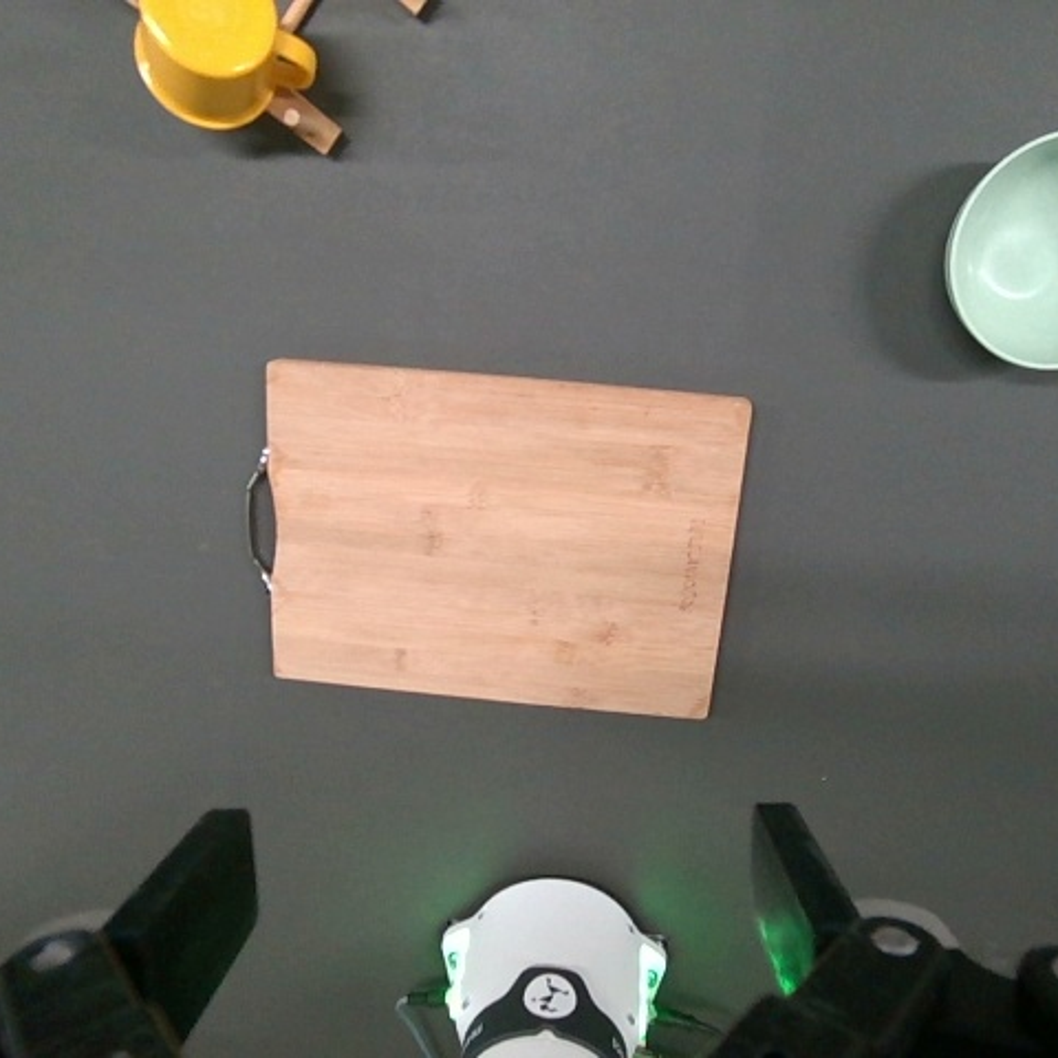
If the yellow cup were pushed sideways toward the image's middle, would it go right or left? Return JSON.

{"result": "right"}

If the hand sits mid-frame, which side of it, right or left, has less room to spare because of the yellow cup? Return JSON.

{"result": "left"}

